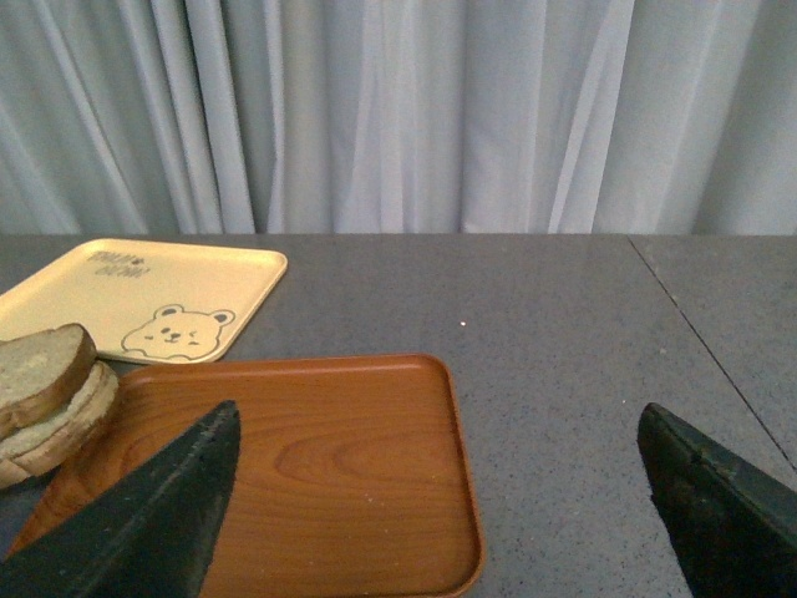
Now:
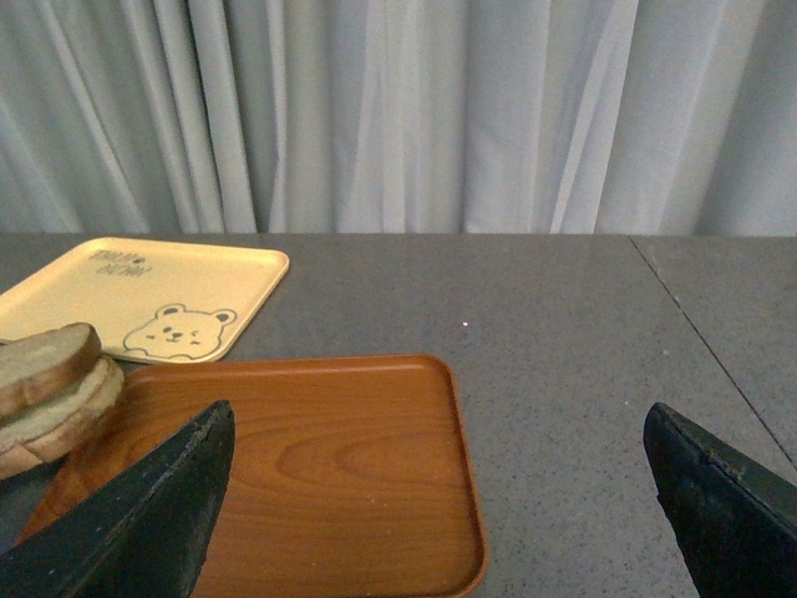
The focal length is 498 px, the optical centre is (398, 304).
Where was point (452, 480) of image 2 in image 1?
[450, 479]
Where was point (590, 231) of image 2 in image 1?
[588, 230]
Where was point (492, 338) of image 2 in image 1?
[490, 337]
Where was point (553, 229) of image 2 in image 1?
[551, 229]
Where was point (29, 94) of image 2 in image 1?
[27, 95]
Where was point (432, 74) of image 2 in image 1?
[430, 74]
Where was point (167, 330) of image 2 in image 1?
[165, 331]
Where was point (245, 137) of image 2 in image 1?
[243, 138]
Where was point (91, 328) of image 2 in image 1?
[85, 333]
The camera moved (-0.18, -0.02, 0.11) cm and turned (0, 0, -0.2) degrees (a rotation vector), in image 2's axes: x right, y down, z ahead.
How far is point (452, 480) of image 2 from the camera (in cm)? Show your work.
In image 1: (450, 479)
Lens distortion: small
With the camera's turn undone = (450, 479) rotated by (0, 0, 0.2) degrees = (449, 479)
Disparity in x = 449 − 452 = -3 px, too small to triangulate
Depth ≈ 36.3 cm
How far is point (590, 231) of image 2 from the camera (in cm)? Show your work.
In image 1: (588, 230)
Lens distortion: small
With the camera's turn undone = (588, 230) rotated by (0, 0, 0.2) degrees = (588, 231)
Disparity in x = 588 − 590 = -2 px, too small to triangulate
Depth ≈ 68.5 cm
